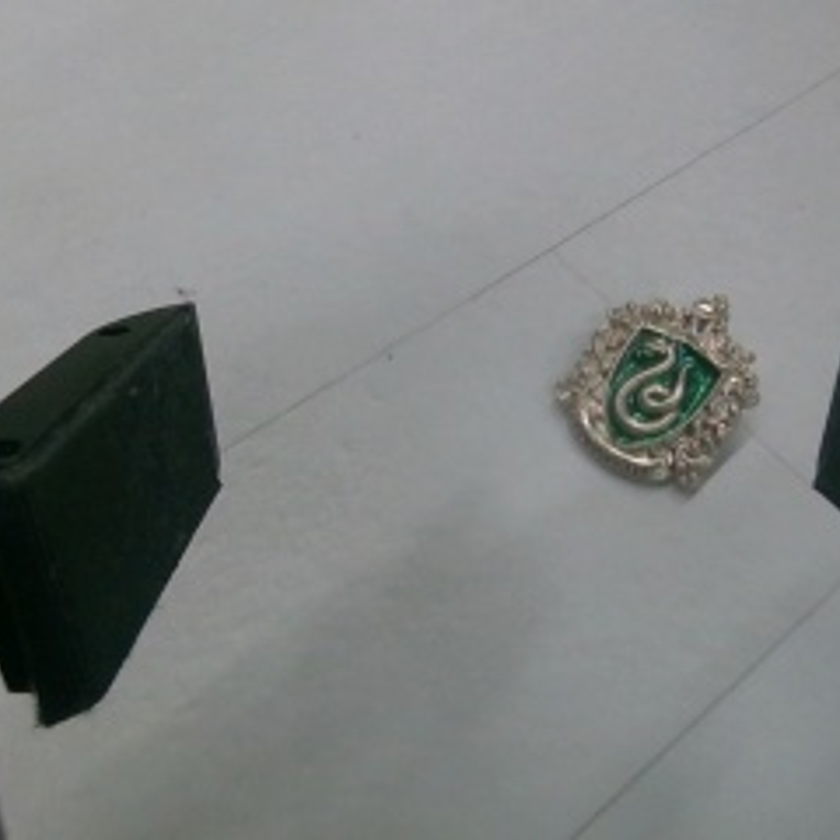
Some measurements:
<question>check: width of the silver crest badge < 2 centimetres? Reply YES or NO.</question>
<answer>NO</answer>
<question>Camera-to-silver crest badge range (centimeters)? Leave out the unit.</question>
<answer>14.6</answer>
